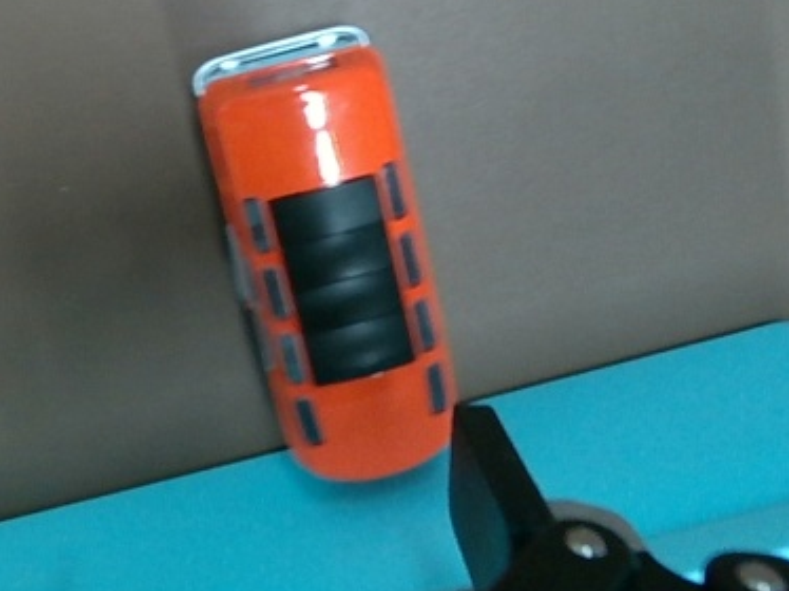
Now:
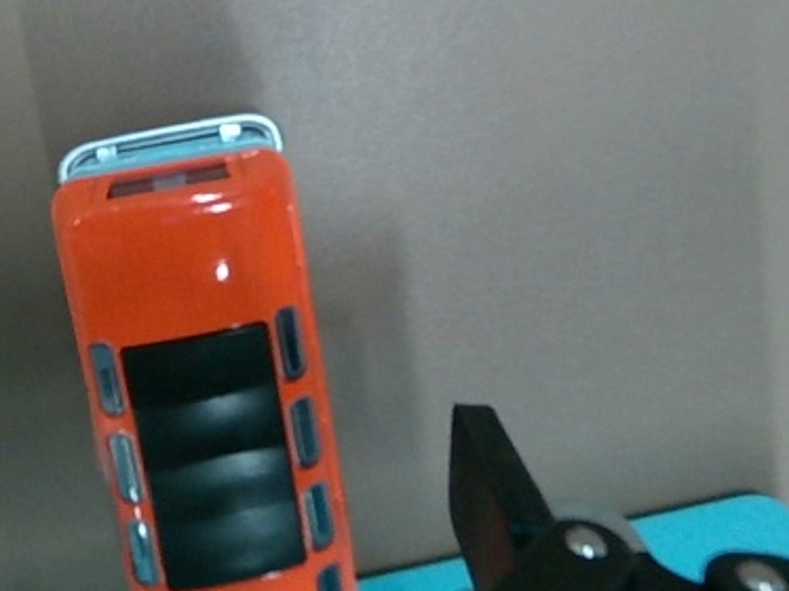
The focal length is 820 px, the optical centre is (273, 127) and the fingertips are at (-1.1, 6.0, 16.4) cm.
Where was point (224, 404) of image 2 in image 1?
[345, 240]
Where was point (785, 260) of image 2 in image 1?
out of view
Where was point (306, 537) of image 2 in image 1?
[414, 341]
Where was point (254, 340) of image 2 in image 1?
[365, 190]
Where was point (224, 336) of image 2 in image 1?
[343, 187]
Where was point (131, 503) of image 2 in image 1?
[282, 319]
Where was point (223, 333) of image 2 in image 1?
[343, 185]
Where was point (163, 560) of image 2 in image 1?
[310, 361]
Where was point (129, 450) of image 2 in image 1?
[279, 278]
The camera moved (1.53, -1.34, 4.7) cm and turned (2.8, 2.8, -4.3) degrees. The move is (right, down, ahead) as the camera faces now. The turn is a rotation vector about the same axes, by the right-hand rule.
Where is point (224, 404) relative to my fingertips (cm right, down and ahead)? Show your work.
Same point in image 1: (345, 240)
Lens distortion: small
With the camera's turn undone = (345, 240) rotated by (-2.8, -2.8, 4.3) degrees = (295, 284)
Shift in y = 284 - 404 = -120 px
Pixels from centre = 284 - 127 = 157 px
Depth = (focal length · move down - pixels from centre · move ahead) / shift = (820 · (-1.34) - 157 · 4.7) / (-120) = (-1098.8 - 737.9) / (-120) = -1836.7 / (-120) = 15.3 cm
Right of the camera = (x - centre x) · depth / focal length = (224 - 273) · 15.3 / 820 = -0.9 cm
Down from the camera = (y - centre y) · depth / focal length = (404 - 127) · 15.3 / 820 = 5.2 cm
From the fingertips = (right, down, depth) - fingertips = (-0.9, 5.2, 15.3) - (-1.1, 6.0, 16.4) = (0.2, -0.8, -1.1) cm
Between the fingers? yes
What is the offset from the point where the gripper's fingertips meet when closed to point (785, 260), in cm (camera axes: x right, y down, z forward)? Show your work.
Same point in image 1: out of view, so can't triangulate
Estimated depth ≈ 22.4 cm
Right of the camera ≈ 14.2 cm
Down from the camera ≈ 3.7 cm
From the fingertips = (right, down, depth) - fingertips = (14.2, 3.7, 22.4) - (-1.1, 6.0, 16.4) = (15.3, -2.3, 6.0) cm
Between the fingers? no
